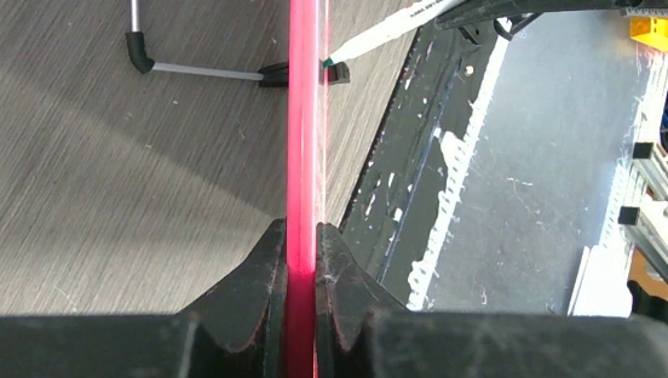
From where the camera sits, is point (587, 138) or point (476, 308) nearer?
point (476, 308)

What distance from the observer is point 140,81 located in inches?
12.74

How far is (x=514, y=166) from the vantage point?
2.023 feet

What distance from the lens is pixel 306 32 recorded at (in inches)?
4.02

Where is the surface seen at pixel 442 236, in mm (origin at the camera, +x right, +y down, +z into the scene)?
(107, 47, 532)

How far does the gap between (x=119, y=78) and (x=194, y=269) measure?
0.135 metres

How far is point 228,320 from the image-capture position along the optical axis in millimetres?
79

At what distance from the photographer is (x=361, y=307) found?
8.6cm

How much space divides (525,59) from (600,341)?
651 mm

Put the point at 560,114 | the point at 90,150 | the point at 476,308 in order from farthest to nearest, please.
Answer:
1. the point at 560,114
2. the point at 476,308
3. the point at 90,150

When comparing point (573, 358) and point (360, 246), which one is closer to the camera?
point (573, 358)

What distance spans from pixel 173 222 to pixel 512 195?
1.361 ft

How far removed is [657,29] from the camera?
0.822 m

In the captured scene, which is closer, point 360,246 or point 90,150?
point 90,150

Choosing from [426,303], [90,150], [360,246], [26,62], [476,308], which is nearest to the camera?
[26,62]

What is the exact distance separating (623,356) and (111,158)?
12.66 inches

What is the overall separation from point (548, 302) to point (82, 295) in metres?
0.570

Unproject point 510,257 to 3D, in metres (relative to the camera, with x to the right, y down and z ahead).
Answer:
(0.202, 0.078, 0.617)

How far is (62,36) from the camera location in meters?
0.292

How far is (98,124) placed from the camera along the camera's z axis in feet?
1.010

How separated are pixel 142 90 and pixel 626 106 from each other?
2.518 feet

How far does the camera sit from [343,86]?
0.438m

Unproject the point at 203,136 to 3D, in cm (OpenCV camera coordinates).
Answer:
(-9.0, -3.6, 35.4)
